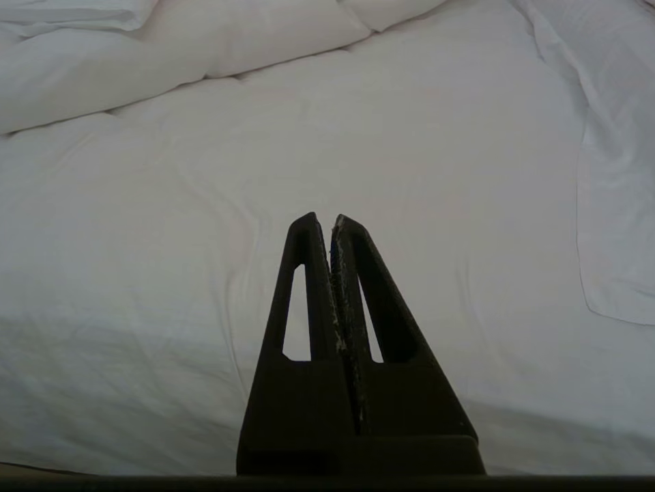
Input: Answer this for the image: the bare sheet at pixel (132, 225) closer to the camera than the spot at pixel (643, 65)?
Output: yep
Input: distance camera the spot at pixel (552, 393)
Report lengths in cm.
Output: 31.5 centimeters
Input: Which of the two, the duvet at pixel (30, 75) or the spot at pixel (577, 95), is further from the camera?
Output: the spot at pixel (577, 95)
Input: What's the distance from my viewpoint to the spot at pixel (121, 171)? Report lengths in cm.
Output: 45.6 centimeters
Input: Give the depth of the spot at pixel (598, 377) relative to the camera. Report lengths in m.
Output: 0.319 meters
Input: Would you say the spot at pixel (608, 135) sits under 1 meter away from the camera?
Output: yep
